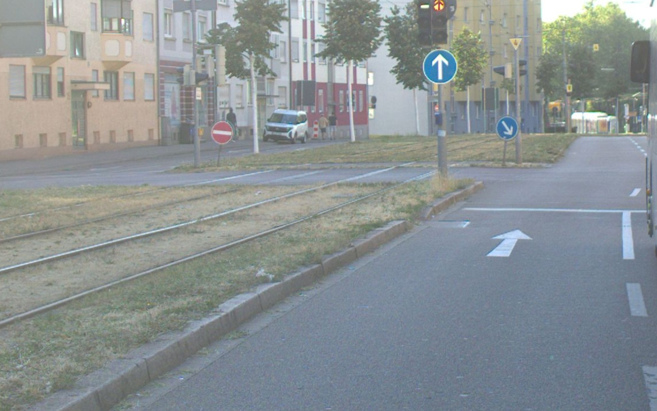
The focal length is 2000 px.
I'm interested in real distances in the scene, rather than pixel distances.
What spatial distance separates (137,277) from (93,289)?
4.79 feet

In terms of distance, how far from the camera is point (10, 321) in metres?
14.6

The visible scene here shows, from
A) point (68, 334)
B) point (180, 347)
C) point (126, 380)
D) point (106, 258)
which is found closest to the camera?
point (126, 380)

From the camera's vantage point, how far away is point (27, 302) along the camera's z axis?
52.7 ft

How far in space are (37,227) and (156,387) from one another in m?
16.6

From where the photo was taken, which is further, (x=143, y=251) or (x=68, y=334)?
(x=143, y=251)

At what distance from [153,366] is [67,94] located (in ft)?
221

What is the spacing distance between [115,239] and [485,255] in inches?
204

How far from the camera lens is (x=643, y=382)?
1152 centimetres

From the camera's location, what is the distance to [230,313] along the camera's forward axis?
13.8 m

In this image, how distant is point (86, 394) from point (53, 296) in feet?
21.9

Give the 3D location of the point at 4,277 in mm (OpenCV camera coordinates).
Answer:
(-2960, 651, 18304)

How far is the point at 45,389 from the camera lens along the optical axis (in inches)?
399

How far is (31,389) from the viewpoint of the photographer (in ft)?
33.4

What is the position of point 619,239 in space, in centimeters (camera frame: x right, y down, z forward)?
(356, 41, 2443)

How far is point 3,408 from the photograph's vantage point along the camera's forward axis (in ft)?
31.5

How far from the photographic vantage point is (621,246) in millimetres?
23421

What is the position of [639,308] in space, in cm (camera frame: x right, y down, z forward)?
(246, 81, 1579)

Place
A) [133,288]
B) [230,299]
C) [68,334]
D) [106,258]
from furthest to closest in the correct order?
[106,258]
[133,288]
[230,299]
[68,334]

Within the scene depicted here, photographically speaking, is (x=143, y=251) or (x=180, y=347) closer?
(x=180, y=347)

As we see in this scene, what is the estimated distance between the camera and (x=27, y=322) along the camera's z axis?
46.8 ft

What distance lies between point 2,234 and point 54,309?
34.9 feet
